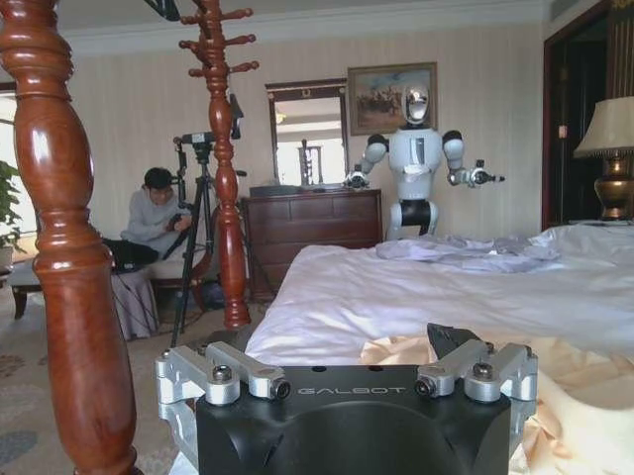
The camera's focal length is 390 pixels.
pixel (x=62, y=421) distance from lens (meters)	0.492
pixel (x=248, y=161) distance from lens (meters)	3.684
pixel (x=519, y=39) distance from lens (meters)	3.485
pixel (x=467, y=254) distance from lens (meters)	1.314
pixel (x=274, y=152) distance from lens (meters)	3.636
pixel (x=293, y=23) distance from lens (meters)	3.538
